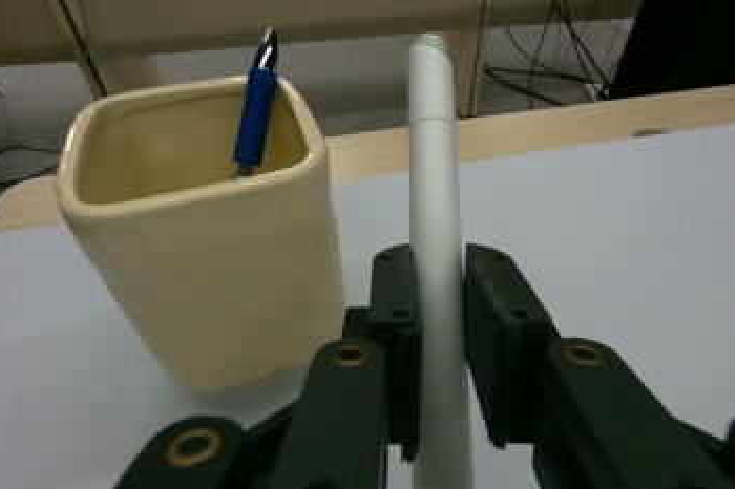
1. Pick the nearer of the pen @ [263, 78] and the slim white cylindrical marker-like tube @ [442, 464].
slim white cylindrical marker-like tube
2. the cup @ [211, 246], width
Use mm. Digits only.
80
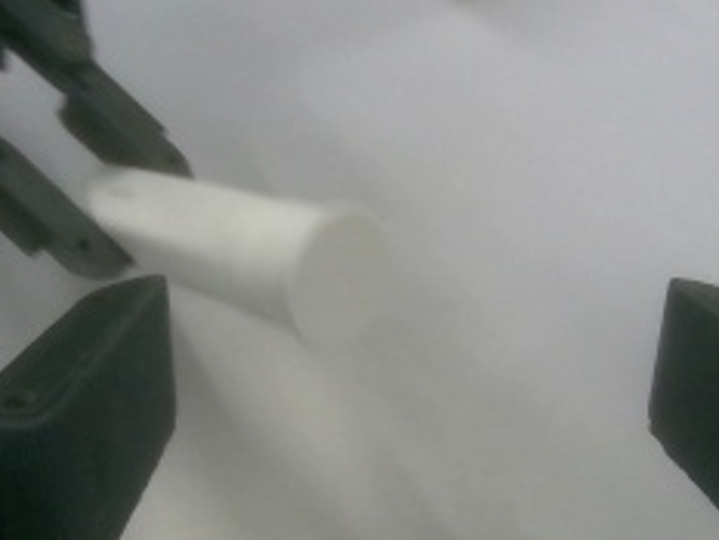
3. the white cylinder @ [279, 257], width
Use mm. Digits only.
23
